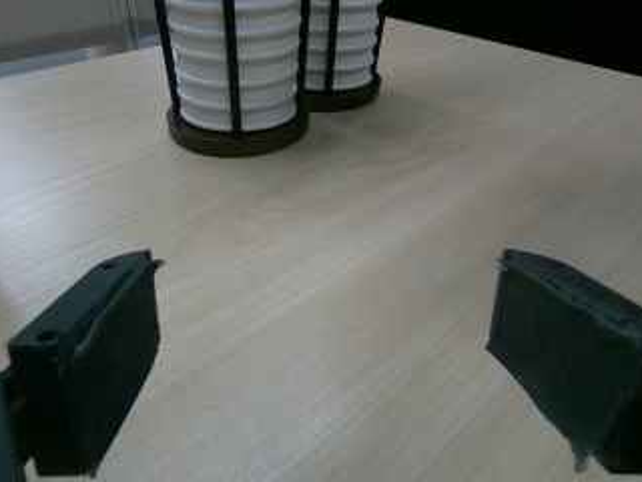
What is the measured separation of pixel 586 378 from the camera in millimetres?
74

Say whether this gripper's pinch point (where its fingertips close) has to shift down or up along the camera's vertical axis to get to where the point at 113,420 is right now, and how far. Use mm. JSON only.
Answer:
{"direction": "down", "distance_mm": 24}

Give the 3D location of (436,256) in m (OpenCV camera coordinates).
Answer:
(0.058, 0.008, 0.227)

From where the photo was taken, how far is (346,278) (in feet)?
0.690

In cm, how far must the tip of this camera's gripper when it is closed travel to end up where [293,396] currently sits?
6.8

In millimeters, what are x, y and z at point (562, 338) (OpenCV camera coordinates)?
(42, 17, 79)

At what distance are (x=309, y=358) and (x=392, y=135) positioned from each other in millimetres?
211

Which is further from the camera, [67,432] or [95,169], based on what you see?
[95,169]

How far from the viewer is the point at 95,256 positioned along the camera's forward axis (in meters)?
0.210

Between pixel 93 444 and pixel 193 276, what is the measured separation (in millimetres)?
141

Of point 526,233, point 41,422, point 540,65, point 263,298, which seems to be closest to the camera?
point 41,422

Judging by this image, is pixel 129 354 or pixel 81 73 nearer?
pixel 129 354

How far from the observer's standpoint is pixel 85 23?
4.918 feet

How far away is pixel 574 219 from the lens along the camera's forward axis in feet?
0.855

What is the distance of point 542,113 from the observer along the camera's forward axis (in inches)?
14.93

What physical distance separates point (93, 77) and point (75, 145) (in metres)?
0.147

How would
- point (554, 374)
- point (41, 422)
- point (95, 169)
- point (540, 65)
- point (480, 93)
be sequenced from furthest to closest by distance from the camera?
point (540, 65) > point (480, 93) > point (95, 169) > point (554, 374) > point (41, 422)

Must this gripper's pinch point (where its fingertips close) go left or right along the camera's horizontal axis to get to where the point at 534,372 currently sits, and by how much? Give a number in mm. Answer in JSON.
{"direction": "right", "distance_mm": 40}

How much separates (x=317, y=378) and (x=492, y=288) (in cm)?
9.8

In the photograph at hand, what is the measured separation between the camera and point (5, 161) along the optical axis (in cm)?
27.5

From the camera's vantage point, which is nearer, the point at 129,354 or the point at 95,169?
the point at 129,354

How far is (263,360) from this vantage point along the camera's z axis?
17.1 cm

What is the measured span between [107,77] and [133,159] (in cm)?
17.7

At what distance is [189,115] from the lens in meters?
0.296

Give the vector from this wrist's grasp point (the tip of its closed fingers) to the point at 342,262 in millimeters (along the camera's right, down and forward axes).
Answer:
(9, 3, 105)

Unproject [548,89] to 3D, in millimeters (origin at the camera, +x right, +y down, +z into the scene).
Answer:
(214, -143, 424)

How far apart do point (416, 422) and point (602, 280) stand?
0.429ft
